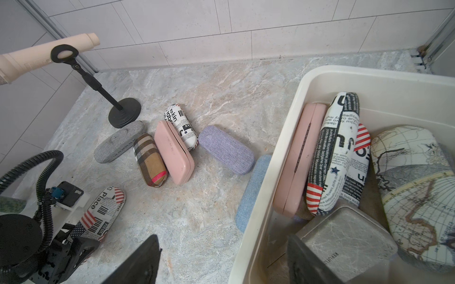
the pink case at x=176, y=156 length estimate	16.9 centimetres
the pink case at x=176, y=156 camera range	37.1 centimetres
